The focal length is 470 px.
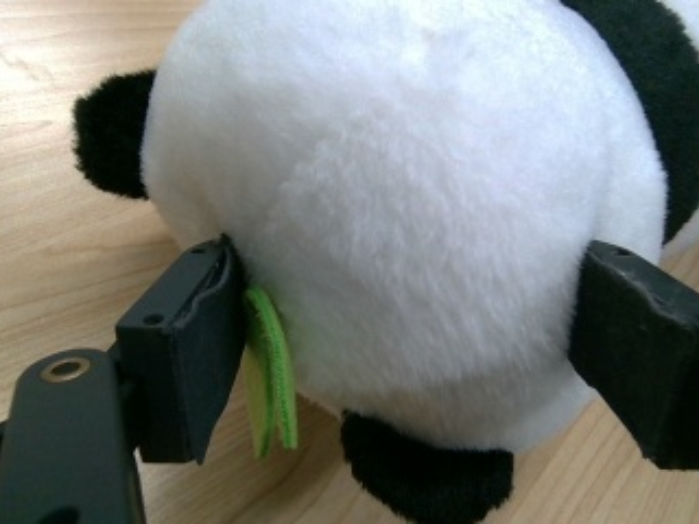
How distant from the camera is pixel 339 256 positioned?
9.3 cm

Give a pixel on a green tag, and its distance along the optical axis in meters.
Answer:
[269, 370], 0.090 meters

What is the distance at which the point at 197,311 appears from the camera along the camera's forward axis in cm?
7.5

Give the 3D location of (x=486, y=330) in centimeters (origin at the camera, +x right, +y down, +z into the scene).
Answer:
(2.5, 1.3, 8.7)

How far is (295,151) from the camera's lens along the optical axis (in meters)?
0.093

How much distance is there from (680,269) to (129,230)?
0.918 ft

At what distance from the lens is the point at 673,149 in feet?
0.381

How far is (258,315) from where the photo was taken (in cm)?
9.3

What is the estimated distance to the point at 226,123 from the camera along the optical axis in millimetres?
99

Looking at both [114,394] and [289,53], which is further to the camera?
[289,53]

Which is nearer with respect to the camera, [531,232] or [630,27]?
[531,232]

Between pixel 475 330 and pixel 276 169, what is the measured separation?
50 mm

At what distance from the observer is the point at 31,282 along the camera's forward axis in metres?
0.140

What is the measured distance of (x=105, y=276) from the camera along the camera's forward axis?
0.149m

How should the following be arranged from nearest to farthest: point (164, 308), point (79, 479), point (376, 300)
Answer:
point (79, 479), point (164, 308), point (376, 300)

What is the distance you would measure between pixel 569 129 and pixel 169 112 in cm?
8.7

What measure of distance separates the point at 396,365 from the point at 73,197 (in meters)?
0.132

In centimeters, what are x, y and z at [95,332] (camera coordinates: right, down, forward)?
(-7.4, 2.1, 13.8)
